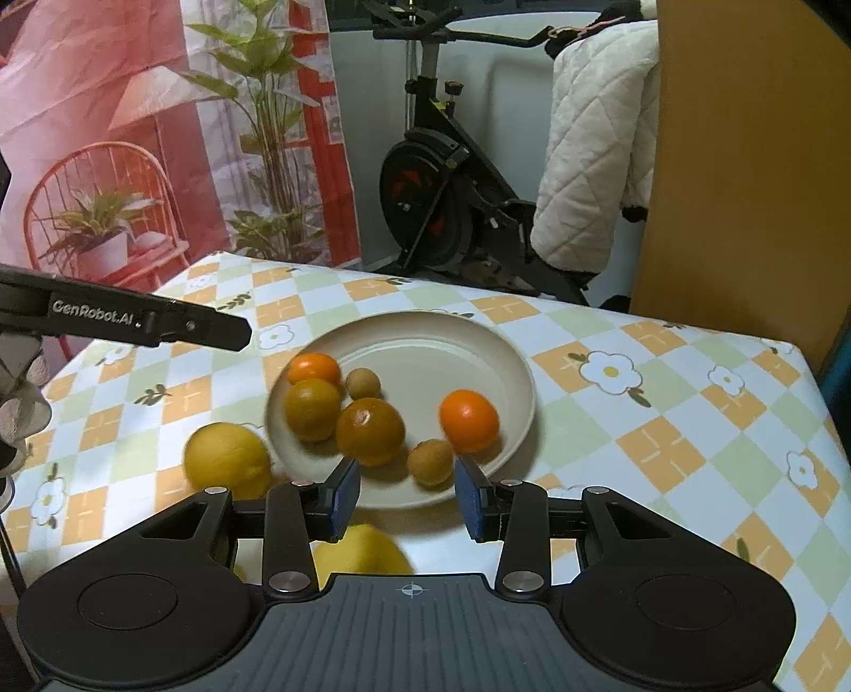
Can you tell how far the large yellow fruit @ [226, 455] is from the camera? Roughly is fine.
About 22 cm

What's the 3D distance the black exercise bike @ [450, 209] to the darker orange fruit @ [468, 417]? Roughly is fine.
About 105 cm

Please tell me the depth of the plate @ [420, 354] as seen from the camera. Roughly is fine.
About 34 cm

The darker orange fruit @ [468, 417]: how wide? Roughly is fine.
About 3 cm

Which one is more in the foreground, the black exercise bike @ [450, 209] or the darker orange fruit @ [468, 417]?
The darker orange fruit

